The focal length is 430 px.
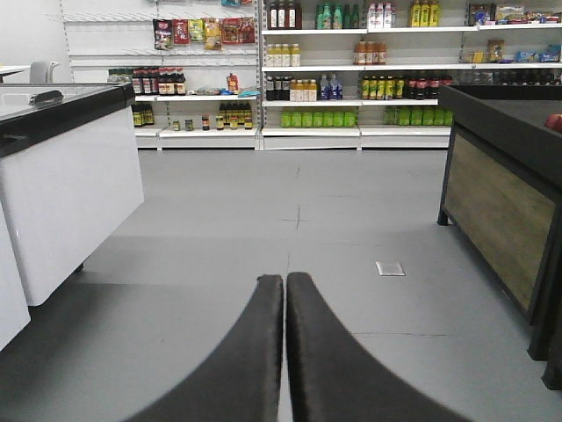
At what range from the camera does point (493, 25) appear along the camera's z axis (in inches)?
143.56

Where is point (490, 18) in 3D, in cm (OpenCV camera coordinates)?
(180.0, -152.9, 373.7)

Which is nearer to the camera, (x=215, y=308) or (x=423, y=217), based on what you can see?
(x=215, y=308)

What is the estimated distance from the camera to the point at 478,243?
1915mm

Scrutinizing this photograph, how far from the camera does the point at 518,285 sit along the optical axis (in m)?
1.555

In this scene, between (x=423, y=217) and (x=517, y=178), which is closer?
(x=517, y=178)

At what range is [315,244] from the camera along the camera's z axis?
2.235 m

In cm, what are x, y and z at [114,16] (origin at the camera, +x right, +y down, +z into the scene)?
(-151.5, -165.9, 402.0)

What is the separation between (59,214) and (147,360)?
57.2 centimetres

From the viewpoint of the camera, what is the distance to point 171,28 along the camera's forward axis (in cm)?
399.3

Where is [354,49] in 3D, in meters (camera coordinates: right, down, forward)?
(0.685, -1.353, 4.005)

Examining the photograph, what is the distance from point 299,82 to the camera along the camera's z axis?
3875 mm

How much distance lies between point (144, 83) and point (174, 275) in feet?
8.413

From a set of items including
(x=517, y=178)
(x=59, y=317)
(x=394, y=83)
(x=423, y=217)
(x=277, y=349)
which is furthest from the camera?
(x=394, y=83)

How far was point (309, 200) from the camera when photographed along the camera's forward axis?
2.816 m

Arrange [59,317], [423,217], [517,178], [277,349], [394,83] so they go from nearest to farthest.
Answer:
[277,349], [517,178], [59,317], [423,217], [394,83]

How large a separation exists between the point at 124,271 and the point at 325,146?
237.5cm

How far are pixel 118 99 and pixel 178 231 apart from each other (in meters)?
0.942

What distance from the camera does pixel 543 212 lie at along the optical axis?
4.551 ft

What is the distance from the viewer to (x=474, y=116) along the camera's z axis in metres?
1.771

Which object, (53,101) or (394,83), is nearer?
(53,101)

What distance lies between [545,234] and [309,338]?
1.540m

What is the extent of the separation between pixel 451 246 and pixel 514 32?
2.684m
